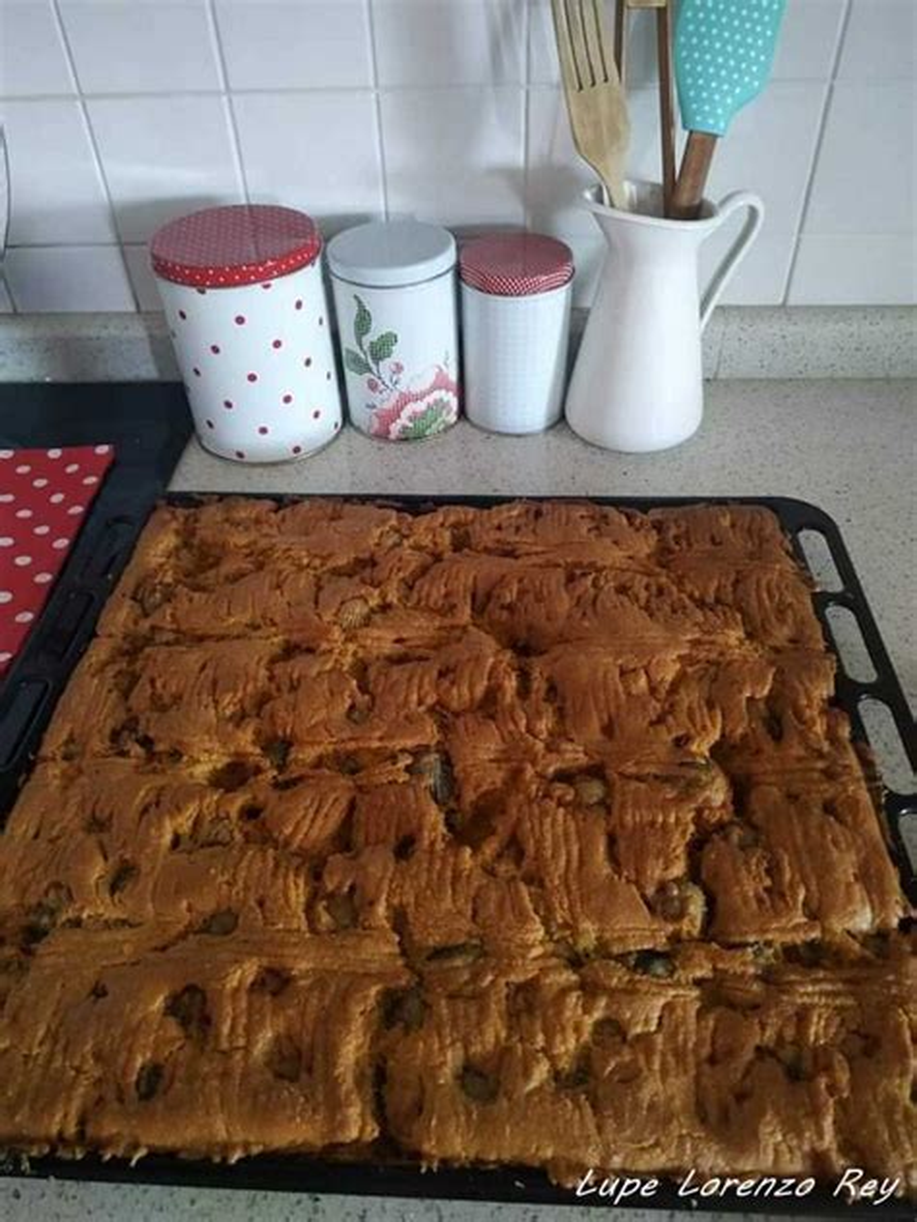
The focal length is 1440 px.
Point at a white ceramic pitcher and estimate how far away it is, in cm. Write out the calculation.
Pixel: (650, 321)
Edges: (618, 449), (660, 190)
Size in pixels = √((660 - 618)² + (449 - 190)²) = 262 px
Actual size ≈ 19.0 cm
Distance = focal length × actual size / size in pixels = 1440 × 19.0 / 262 = 104.4 cm
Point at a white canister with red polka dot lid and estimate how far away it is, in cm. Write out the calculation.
Pixel: (250, 329)
Edges: (221, 207), (283, 461)
Size in pixels = √((283 - 221)² + (461 - 207)²) = 261 px
Actual size ≈ 18.6 cm
Distance = focal length × actual size / size in pixels = 1440 × 18.6 / 261 = 102.6 cm
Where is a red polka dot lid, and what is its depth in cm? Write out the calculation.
Pixel: (235, 246)
Edges: (149, 254), (320, 236)
Size in pixels = √((320 - 149)² + (254 - 236)²) = 172 px
Actual size ≈ 12.0 cm
Distance = focal length × actual size / size in pixels = 1440 × 12.0 / 172 = 100.5 cm
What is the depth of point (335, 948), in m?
0.776
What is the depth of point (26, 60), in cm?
102.9
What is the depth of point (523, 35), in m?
1.010
